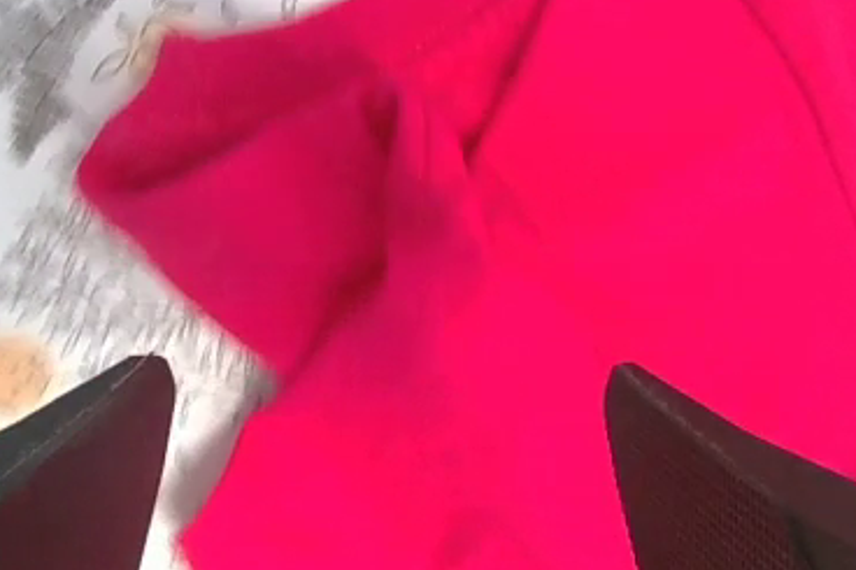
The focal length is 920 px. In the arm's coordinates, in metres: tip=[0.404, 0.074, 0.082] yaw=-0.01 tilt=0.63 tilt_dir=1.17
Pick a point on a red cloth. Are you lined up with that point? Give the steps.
Red cloth: pixel (750, 105)
Spot straight below the gripper: (314, 277)
Error right in the image ≈ 0.109 m
Error up in the image ≈ 0.034 m
Image right, in the arm's axes = (cos(yaw), sin(yaw)) = (cos(-0.01), sin(-0.01)) = (1.000, -0.010)
Image up, in the arm's axes = (-sin(yaw), cos(yaw)) = (0.010, 1.000)
Move = error right * image right + error up * image up = 0.109 * (1.000, -0.010) + 0.034 * (0.010, 1.000) = (0.109, 0.033) m
Target = tip + move = (0.404, 0.074) + (0.109, 0.033) = (0.513, 0.107) m
Length of the move = sqrt(0.109^2 + 0.033^2) = 0.114 m
Lined up (within 0.02 m)? 0.114 >= 0.02, so no
